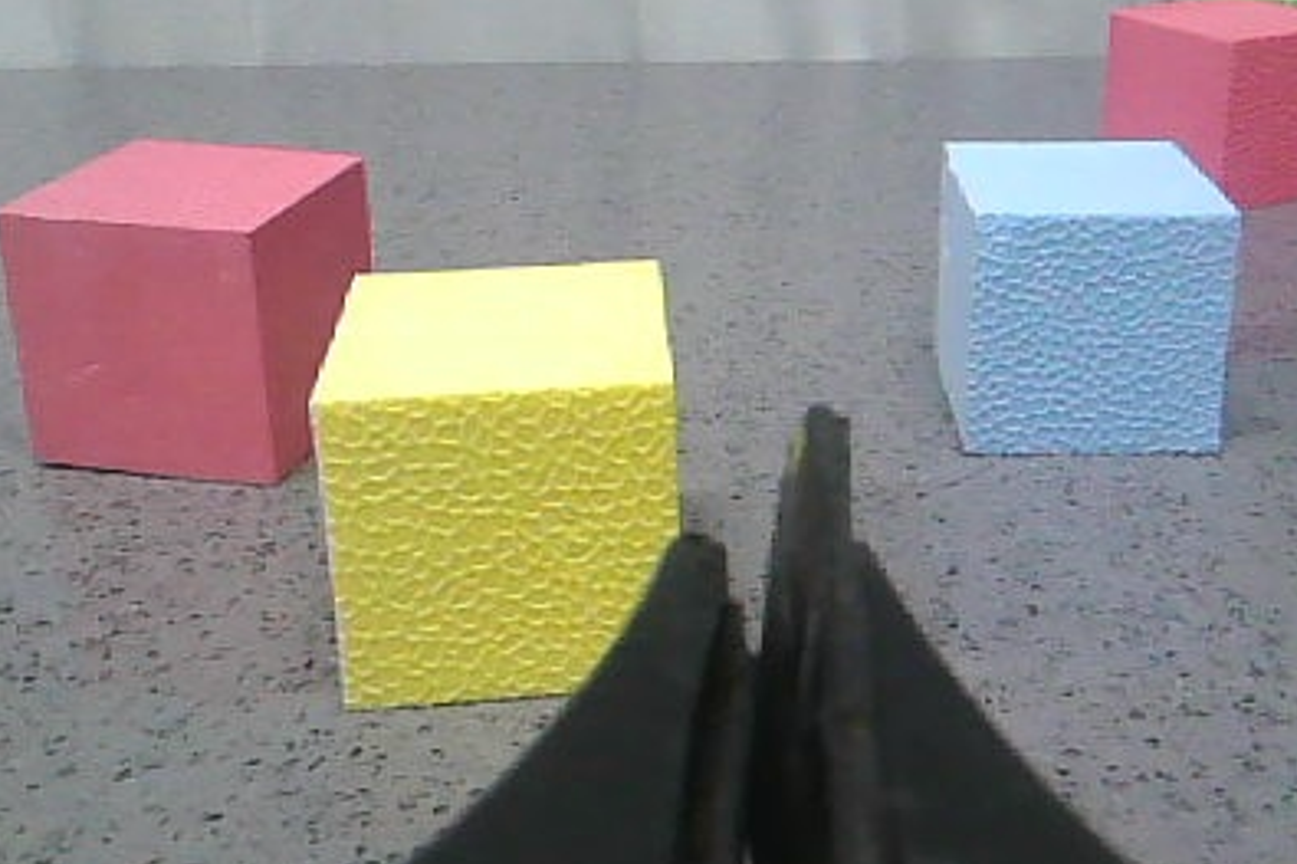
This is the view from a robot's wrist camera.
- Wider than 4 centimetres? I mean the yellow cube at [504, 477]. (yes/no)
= Yes
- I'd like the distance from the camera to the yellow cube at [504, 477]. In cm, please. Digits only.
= 27.1
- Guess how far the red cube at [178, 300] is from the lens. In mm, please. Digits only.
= 350
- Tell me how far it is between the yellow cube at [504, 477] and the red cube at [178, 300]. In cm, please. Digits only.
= 11.9
